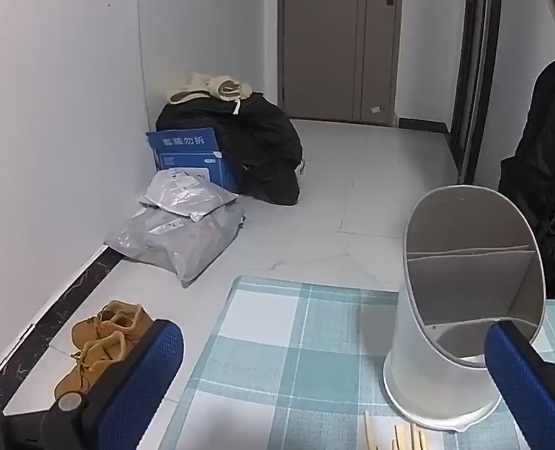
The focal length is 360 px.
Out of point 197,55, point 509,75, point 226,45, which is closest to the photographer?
point 509,75

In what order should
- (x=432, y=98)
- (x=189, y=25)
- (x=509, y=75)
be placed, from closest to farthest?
(x=509, y=75) < (x=189, y=25) < (x=432, y=98)

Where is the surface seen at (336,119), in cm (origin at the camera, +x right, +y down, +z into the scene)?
(42.5, -78.4, 252.7)

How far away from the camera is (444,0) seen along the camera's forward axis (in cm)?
180.3

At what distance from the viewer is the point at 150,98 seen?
1.252 metres

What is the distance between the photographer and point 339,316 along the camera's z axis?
37.5 centimetres

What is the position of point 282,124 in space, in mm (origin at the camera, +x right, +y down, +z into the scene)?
(14, -389, 1337)

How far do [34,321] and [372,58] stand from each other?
238.5 centimetres

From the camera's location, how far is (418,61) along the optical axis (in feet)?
6.891

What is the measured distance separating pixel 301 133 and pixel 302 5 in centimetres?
93.9

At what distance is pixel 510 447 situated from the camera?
0.210m

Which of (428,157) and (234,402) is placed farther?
(428,157)

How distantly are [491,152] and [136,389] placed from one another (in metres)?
1.323

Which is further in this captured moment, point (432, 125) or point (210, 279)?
point (432, 125)

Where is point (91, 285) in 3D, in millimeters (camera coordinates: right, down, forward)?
(-613, 191, 1039)

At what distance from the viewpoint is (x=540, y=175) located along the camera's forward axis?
0.418 m

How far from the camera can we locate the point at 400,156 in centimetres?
191.4

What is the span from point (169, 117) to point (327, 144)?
3.523 feet

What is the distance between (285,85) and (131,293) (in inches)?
78.06

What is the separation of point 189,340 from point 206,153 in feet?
2.255

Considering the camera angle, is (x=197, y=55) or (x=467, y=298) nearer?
(x=467, y=298)

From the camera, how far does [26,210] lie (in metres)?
0.788

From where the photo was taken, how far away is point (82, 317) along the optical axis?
3.102 ft
